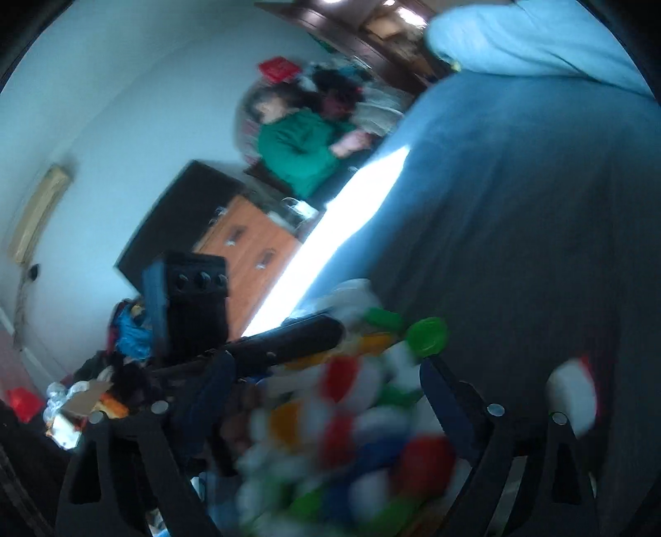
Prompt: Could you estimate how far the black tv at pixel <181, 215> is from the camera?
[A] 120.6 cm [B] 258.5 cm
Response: [A]

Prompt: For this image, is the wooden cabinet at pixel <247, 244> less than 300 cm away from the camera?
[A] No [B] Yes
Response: [B]

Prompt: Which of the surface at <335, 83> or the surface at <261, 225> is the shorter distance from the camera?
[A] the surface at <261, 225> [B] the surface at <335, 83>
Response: [A]

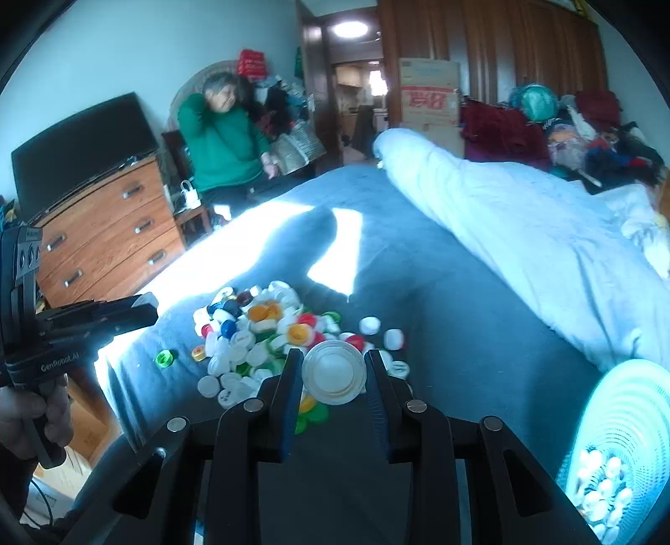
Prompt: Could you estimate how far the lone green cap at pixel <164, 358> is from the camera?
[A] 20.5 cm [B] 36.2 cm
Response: [B]

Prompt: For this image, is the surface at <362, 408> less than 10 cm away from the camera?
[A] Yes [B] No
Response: [B]

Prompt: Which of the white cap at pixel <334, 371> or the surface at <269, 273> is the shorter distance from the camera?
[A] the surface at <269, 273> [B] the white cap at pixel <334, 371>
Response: [B]

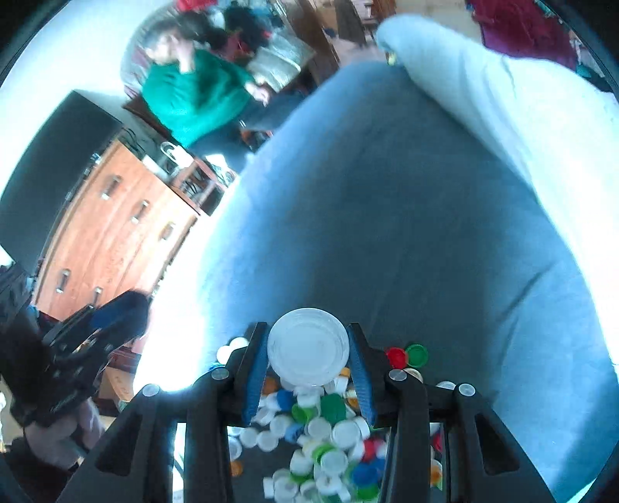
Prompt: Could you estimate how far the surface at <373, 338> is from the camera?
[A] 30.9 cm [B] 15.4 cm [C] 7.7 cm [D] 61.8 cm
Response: [A]

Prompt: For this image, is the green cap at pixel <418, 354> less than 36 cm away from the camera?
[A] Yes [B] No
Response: [A]

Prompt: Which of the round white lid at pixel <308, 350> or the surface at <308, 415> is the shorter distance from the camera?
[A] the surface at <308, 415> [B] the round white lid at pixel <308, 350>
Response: [B]

